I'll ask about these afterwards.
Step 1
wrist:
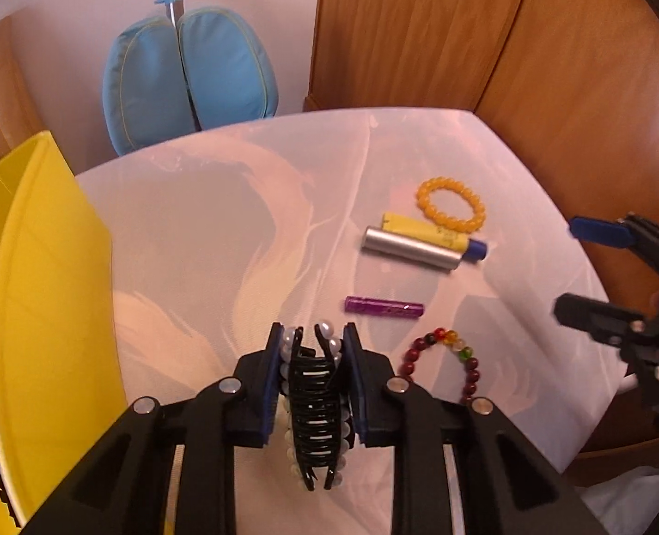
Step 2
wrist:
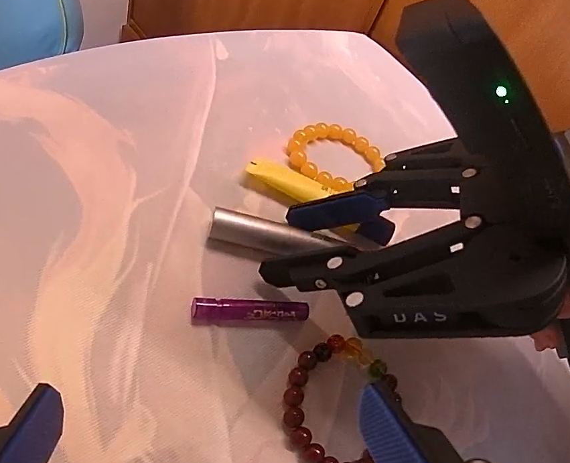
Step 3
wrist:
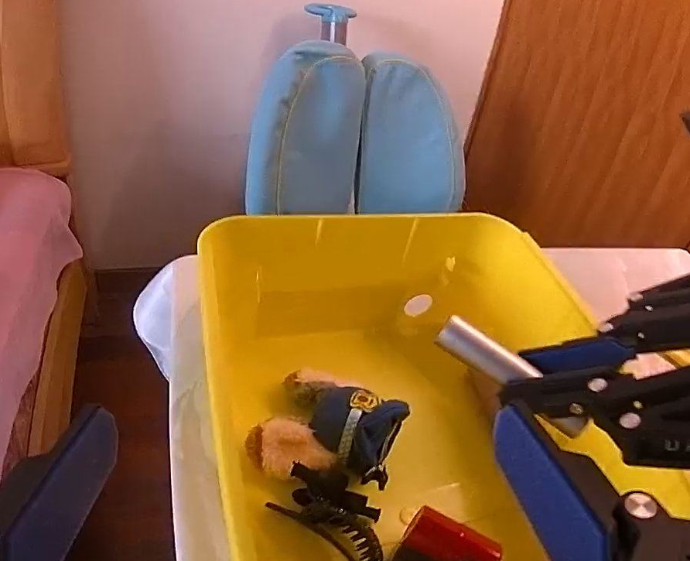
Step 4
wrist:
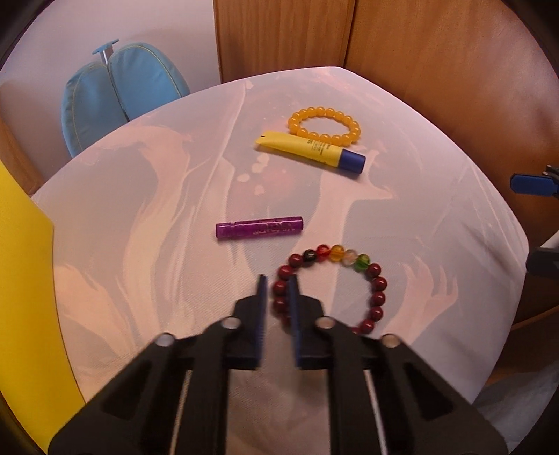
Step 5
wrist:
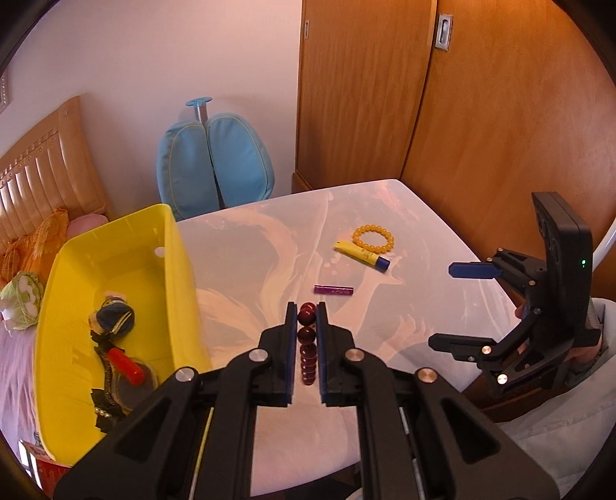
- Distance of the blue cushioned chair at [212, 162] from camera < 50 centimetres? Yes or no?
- no
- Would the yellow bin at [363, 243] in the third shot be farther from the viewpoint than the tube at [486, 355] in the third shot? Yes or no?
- yes
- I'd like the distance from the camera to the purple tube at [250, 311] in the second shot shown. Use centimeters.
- 19.9 centimetres
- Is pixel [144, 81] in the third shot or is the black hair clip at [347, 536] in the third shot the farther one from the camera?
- pixel [144, 81] in the third shot
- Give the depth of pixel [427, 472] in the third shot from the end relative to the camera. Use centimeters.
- 30.4 centimetres
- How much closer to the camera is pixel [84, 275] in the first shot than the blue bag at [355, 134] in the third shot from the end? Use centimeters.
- 69.5 centimetres
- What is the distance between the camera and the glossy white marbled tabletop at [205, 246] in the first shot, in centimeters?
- 21.2 centimetres
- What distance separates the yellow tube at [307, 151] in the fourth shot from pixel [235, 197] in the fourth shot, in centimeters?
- 7.4 centimetres
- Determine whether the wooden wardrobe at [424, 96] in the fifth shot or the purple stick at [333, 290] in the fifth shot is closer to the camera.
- the purple stick
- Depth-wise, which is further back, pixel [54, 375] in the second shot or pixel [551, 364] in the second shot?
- pixel [551, 364] in the second shot
